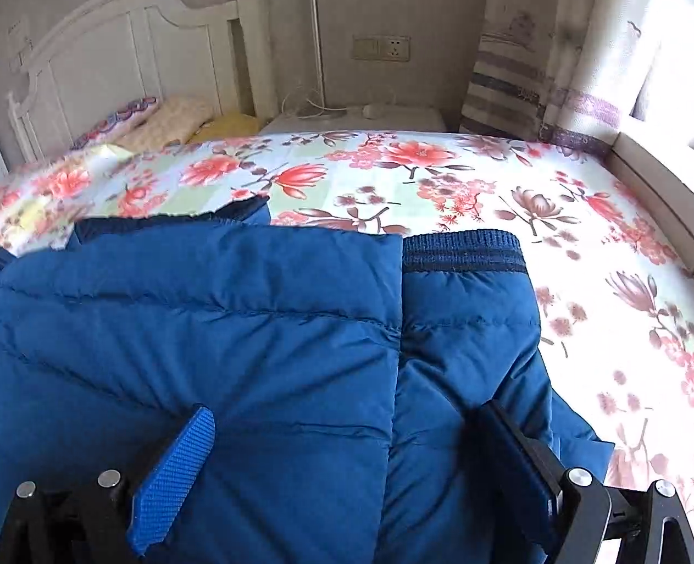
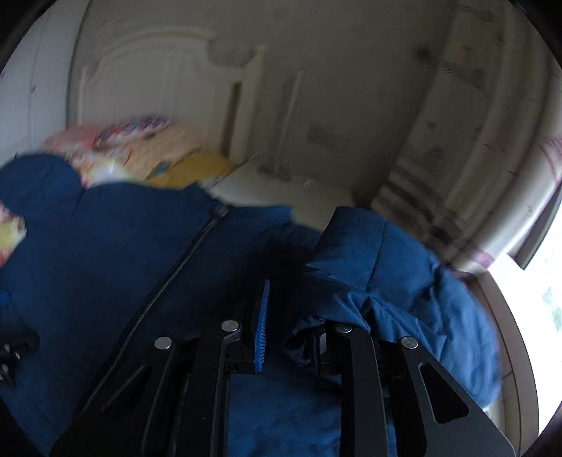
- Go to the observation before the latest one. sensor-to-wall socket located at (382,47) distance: 86.6 centimeters
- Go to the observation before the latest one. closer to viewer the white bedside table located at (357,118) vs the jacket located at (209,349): the jacket
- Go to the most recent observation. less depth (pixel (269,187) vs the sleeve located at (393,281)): the sleeve located at (393,281)
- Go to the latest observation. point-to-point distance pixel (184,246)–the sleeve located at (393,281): 21.1 centimeters
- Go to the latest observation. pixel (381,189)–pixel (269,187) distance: 41.0 centimeters
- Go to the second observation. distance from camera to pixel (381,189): 71.1 centimeters
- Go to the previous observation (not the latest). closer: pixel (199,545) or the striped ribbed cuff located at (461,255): pixel (199,545)
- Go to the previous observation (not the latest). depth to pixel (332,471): 8.7 centimeters
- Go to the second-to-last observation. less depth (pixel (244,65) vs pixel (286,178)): pixel (286,178)
